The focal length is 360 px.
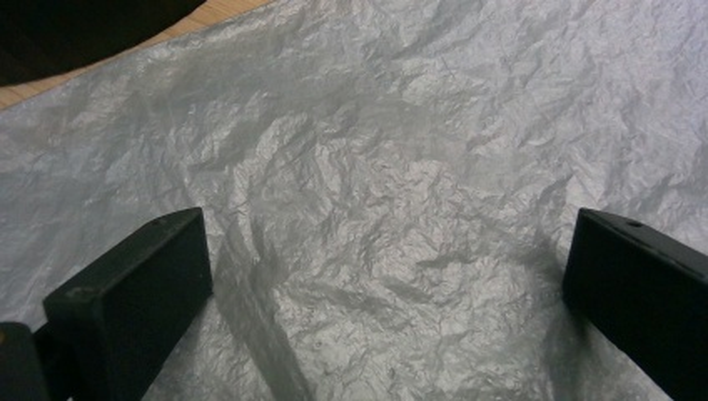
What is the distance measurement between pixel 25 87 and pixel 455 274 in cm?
15.4

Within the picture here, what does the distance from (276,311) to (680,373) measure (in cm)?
8.2

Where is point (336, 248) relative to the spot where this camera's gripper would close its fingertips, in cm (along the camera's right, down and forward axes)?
(-1.3, 0.7, -1.2)

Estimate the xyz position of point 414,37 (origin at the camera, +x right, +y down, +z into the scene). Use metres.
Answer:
(0.023, -0.061, 0.135)

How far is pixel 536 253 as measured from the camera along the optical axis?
100 mm

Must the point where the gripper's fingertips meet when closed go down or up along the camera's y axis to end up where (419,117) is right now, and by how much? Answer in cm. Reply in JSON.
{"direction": "up", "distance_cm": 3.3}

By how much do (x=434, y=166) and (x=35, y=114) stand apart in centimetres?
13.0

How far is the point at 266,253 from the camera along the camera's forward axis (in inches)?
3.92

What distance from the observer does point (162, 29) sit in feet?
0.455

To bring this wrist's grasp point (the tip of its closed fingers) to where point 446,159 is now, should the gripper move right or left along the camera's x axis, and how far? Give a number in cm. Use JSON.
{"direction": "right", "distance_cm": 2.0}

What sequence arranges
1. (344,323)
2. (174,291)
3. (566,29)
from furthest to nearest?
(566,29)
(344,323)
(174,291)

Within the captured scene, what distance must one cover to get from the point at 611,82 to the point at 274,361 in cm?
14.1

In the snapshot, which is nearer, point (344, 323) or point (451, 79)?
point (344, 323)

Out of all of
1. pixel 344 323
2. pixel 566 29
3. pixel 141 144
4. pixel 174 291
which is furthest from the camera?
pixel 566 29

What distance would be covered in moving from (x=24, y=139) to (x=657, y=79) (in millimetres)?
212

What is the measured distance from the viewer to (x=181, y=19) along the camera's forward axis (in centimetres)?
14.1

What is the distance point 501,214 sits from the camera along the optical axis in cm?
10.4

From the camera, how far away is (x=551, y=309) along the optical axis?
0.309 feet

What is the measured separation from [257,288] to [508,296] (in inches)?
2.58

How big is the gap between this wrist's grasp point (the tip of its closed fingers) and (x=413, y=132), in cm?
3.0

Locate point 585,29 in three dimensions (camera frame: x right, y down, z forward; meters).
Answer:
(0.088, -0.065, 0.137)

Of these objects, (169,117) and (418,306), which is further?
(169,117)

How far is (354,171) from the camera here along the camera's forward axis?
0.362 feet

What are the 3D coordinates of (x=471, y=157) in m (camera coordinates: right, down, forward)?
(0.037, -0.013, 0.113)

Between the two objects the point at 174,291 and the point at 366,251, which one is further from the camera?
the point at 366,251

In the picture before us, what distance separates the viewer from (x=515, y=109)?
0.120m

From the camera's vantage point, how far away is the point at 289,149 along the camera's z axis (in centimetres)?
11.4
